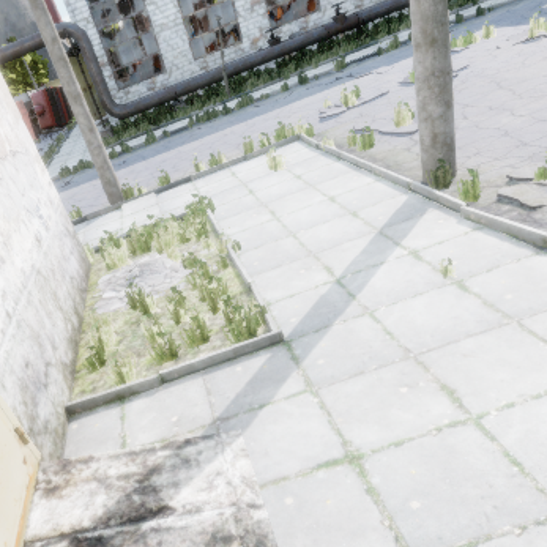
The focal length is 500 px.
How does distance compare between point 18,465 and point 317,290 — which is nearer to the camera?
point 18,465

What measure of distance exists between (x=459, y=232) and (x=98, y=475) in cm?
549

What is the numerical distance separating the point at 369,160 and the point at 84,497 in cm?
898

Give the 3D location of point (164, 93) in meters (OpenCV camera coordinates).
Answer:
(-5.58, -8.61, 26.32)

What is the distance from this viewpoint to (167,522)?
362cm

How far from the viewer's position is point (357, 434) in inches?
170

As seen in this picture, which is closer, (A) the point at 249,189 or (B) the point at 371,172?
(B) the point at 371,172

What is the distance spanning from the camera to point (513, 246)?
6.58 meters

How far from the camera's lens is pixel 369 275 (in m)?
6.82

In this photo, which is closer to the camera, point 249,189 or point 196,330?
point 196,330

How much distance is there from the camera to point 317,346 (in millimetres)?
5652

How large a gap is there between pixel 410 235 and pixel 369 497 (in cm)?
451

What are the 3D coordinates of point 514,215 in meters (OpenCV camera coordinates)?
(2.99, -0.64, 7.29)

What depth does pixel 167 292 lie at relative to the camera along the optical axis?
795 centimetres

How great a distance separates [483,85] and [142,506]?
12.9 metres

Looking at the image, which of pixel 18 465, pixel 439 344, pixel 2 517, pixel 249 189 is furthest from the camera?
pixel 249 189

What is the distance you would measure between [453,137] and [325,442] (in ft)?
19.9

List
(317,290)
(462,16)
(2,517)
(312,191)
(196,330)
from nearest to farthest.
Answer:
1. (2,517)
2. (196,330)
3. (317,290)
4. (312,191)
5. (462,16)

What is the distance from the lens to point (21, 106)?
4057 cm

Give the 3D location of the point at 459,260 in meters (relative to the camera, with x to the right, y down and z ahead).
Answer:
(2.14, -0.07, 6.58)

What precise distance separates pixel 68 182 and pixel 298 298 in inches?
630

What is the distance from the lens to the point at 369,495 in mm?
3718

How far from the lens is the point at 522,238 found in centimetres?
666
